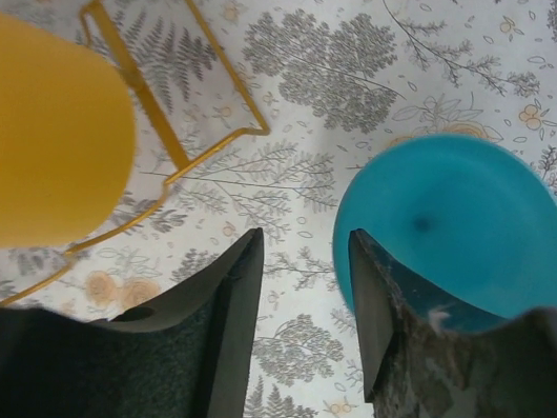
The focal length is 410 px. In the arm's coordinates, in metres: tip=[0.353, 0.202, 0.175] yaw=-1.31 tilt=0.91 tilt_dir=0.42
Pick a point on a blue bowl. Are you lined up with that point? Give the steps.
Blue bowl: pixel (453, 205)
Going straight down, the gripper lands at: (353, 213)
Offset right in the image ≈ 0.054 m
Offset up in the image ≈ 0.010 m
Image right, in the arm's axes = (cos(yaw), sin(yaw)) = (cos(-1.31), sin(-1.31)) = (0.258, -0.966)
Image up, in the arm's axes = (-sin(yaw), cos(yaw)) = (0.966, 0.258)
Move = offset right × image right + offset up × image up = 0.054 × (0.258, -0.966) + 0.010 × (0.966, 0.258) = (0.024, -0.050) m
Target = tip + move = (0.353, 0.202) + (0.024, -0.050) = (0.377, 0.152) m
Distance to move = √(0.024² + (-0.050)²) = 0.055 m
Lined up (within 0.02 m)? 0.055 ≥ 0.02, so no
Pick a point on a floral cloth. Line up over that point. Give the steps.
Floral cloth: pixel (369, 38)
Going straight down, the gripper lands at: (353, 213)
Offset right in the image ≈ 0.013 m
Offset up in the image ≈ 0.134 m
Image right, in the arm's axes = (cos(yaw), sin(yaw)) = (cos(-1.31), sin(-1.31)) = (0.258, -0.966)
Image up, in the arm's axes = (-sin(yaw), cos(yaw)) = (0.966, 0.258)
Move = offset right × image right + offset up × image up = 0.013 × (0.258, -0.966) + 0.134 × (0.966, 0.258) = (0.133, 0.022) m
Target = tip + move = (0.353, 0.202) + (0.133, 0.022) = (0.486, 0.224) m
Distance to move = √(0.133² + 0.022²) = 0.135 m
Already lined up (within 0.02 m)? 0.135 ≥ 0.02, so no
